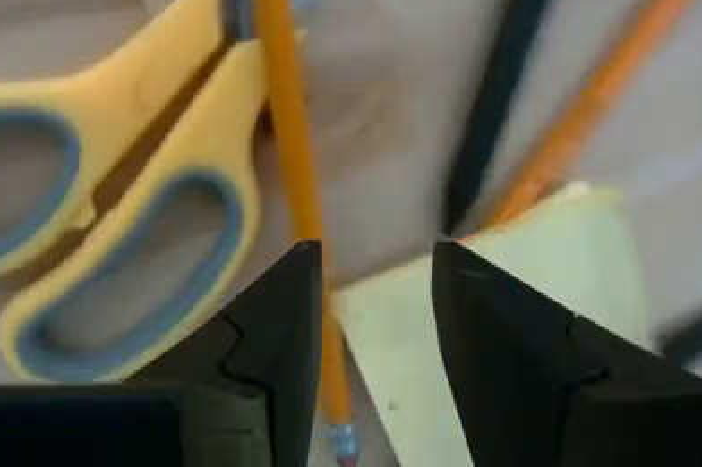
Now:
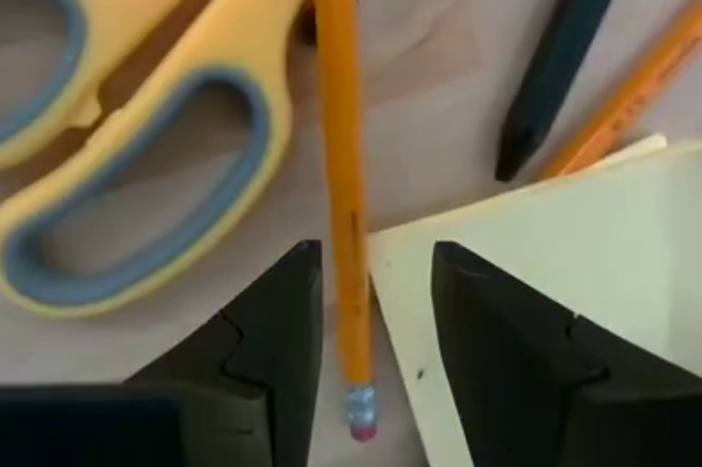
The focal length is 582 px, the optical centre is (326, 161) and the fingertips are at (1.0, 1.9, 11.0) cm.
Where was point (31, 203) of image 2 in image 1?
[40, 295]
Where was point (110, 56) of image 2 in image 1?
[100, 168]
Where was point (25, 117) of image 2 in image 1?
[32, 225]
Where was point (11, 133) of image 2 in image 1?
[21, 240]
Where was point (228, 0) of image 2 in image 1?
[198, 111]
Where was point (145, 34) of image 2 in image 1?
[129, 148]
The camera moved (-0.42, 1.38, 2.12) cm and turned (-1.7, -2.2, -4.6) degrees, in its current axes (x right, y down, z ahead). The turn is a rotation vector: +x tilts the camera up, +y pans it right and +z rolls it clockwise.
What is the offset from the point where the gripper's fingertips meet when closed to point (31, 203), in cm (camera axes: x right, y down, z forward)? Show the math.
In image 1: (40, 295)
Lens distortion: small
Without the rotation = (40, 295) rotated by (1.7, 2.2, 4.6) degrees = (60, 253)
Disparity in y = 253 - 203 = 50 px
Pixels from centre = 253 - 161 = 92 px
Depth = (focal length · move down - pixels from centre · move ahead) / disparity = (582 · 1.38 - 92 · 2.12) / 50 = (803.16 - 195.04) / 50 = 608.12 / 50 = 12.2 cm
Right of the camera = (x - centre x) · depth / focal length = (31 - 326) · 12.2 / 582 = -6.2 cm
Down from the camera = (y - centre y) · depth / focal length = (203 - 161) · 12.2 / 582 = 0.9 cm
From the fingertips = (right, down, depth) - fingertips = (-6.2, 0.9, 12.2) - (1.0, 1.9, 11.0) = (-7.2, -1.0, 1.2) cm
If I closed now, would that point be between the fingertips? no
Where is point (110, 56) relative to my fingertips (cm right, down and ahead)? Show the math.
In image 1: (100, 168)
Lens distortion: small
Without the rotation = (100, 168) rotated by (1.7, 2.2, 4.6) degrees = (126, 134)
Disparity in y = 134 - 56 = 78 px
Pixels from centre = 134 - 161 = -27 px
Depth = (focal length · move down - pixels from centre · move ahead) / disparity = (582 · 1.38 - (-27) · 2.12) / 78 = (803.16 - (-57.24)) / 78 = 860.4 / 78 = 11.0 cm
Right of the camera = (x - centre x) · depth / focal length = (110 - 326) · 11.0 / 582 = -4.1 cm
Down from the camera = (y - centre y) · depth / focal length = (56 - 161) · 11.0 / 582 = -2.0 cm
From the fingertips = (right, down, depth) - fingertips = (-4.1, -2.0, 11.0) - (1.0, 1.9, 11.0) = (-5.1, -3.9, 0.0) cm
If I closed now, would that point be between the fingertips? no
